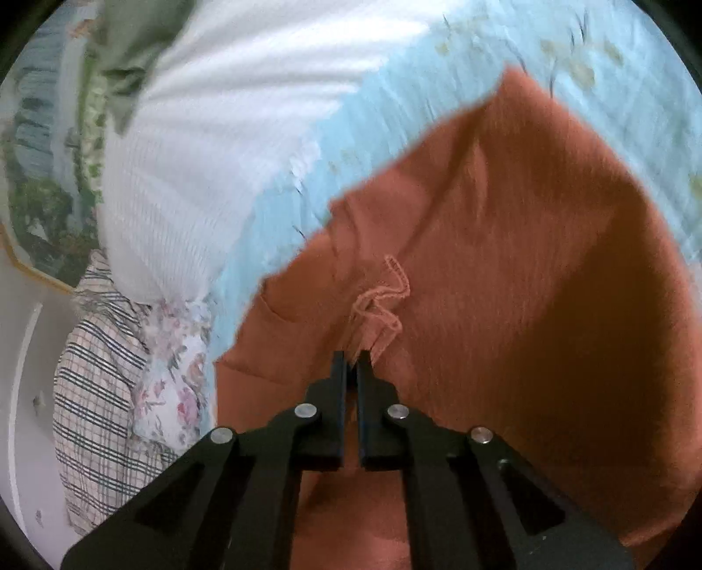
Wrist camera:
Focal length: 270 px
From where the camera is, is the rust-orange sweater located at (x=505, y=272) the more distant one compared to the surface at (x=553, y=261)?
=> yes
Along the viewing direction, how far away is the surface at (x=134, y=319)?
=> 61.2 centimetres
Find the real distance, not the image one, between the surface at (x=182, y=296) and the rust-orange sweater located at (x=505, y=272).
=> 69.1 centimetres
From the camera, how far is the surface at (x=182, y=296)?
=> 59.4 centimetres
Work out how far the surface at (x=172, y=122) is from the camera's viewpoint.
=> 25.6 centimetres
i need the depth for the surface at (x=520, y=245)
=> 9.7 centimetres
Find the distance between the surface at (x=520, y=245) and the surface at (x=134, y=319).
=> 87.6 centimetres
